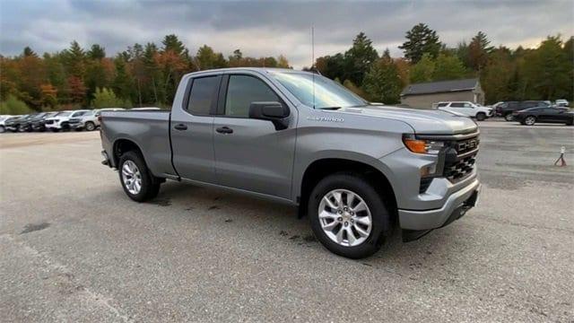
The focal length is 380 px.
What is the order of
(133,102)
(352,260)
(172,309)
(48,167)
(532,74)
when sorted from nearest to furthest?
1. (172,309)
2. (352,260)
3. (48,167)
4. (532,74)
5. (133,102)

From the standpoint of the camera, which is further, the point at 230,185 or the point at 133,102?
the point at 133,102

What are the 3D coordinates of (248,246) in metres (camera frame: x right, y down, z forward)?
(-0.41, 0.92, 4.15)

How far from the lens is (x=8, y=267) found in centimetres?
379

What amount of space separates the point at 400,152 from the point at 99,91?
75009 millimetres

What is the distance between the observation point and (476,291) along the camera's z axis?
312cm

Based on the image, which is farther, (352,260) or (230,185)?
(230,185)

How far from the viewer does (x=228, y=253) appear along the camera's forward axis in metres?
3.97

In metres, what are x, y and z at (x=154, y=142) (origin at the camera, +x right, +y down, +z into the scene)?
(-1.91, -0.28, 5.50)

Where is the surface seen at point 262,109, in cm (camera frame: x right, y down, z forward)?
(-25, -52, 387)

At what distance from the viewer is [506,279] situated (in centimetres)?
330

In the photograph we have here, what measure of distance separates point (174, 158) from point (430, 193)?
3.43 m

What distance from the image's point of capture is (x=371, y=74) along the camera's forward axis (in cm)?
6359

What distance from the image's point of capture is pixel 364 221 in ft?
12.0

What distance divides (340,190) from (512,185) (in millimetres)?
4662

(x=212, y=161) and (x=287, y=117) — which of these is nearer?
(x=287, y=117)

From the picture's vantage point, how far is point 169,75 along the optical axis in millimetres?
74000

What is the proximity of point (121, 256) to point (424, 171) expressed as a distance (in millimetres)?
3105

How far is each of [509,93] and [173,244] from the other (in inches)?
2928

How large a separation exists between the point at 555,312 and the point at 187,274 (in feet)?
9.75

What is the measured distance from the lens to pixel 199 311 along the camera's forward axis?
292cm

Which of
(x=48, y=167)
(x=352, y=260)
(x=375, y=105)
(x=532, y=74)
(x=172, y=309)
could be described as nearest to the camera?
(x=172, y=309)

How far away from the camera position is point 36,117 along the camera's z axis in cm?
3297
